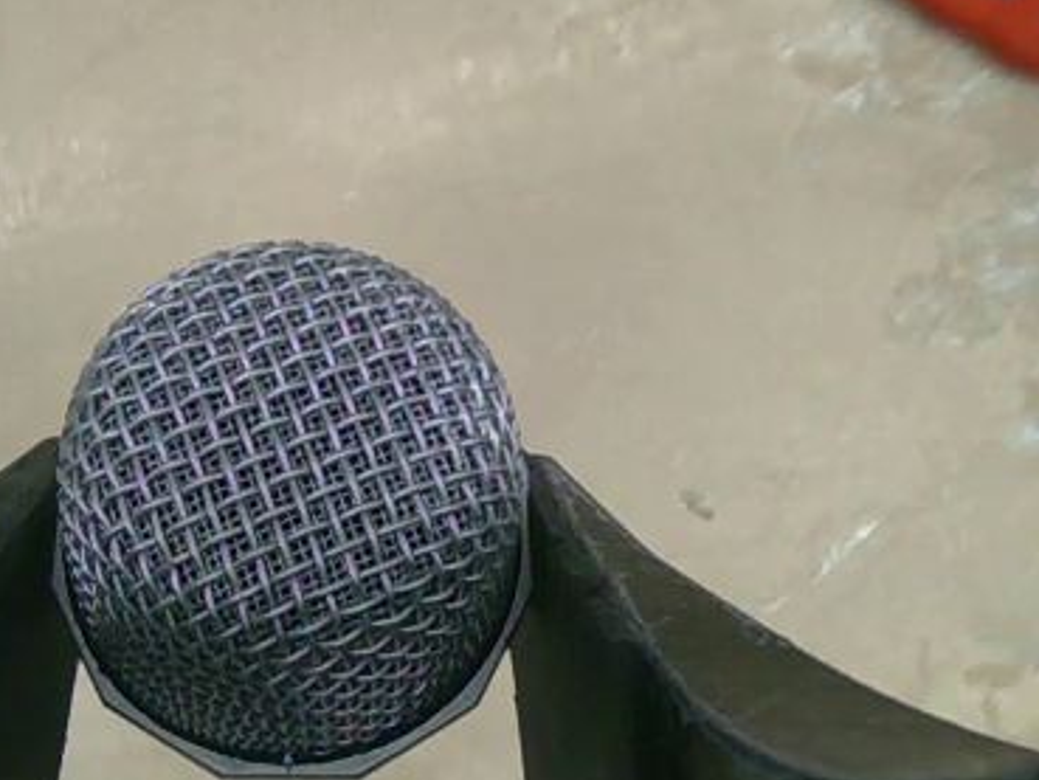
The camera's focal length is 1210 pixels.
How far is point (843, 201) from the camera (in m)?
0.359
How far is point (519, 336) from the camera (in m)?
0.355
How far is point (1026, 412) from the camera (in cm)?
36.9
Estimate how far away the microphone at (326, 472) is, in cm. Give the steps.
Real size: about 4.5 cm
Edge pixels: (132, 718), (454, 312)
Size in the image = sqrt((454 - 132)^2 + (718 - 312)^2) = 518 px
Distance = focal length * real size / size in the image = 1210 * 4.5 / 518 = 10.5 cm
